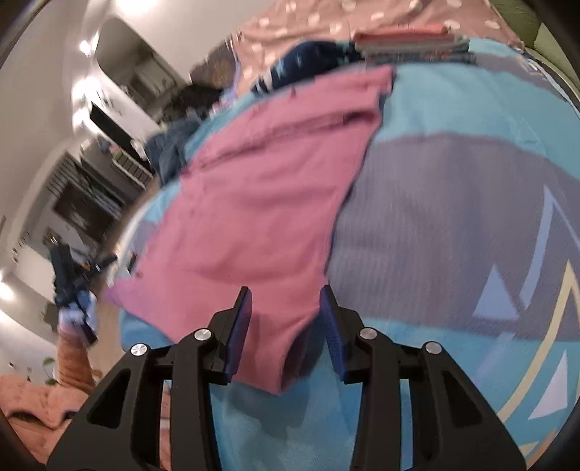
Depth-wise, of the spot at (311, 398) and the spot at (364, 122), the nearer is the spot at (311, 398).
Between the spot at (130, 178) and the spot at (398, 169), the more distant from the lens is the spot at (130, 178).
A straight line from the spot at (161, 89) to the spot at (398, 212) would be 449.2cm long.
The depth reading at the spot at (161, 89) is 290.9cm.
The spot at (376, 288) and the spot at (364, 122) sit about 18.3cm from each other.
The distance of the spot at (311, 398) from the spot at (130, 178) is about 476.8cm.
